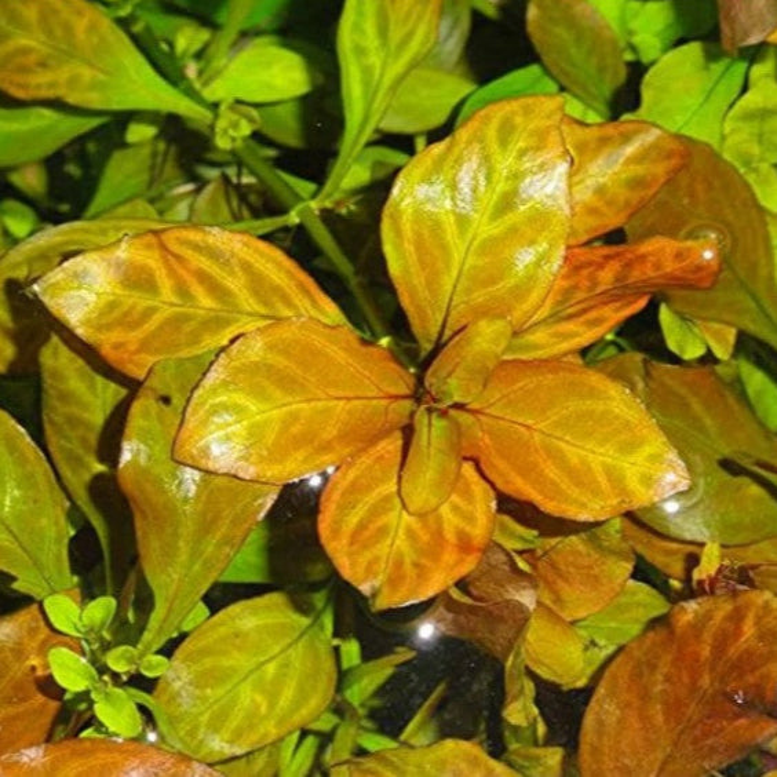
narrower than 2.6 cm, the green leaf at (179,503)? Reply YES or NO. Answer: YES
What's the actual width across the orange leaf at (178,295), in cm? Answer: ~1.2 cm
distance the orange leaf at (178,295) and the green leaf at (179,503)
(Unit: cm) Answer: ~2.1 cm
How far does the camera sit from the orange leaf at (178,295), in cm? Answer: ~23.4 cm
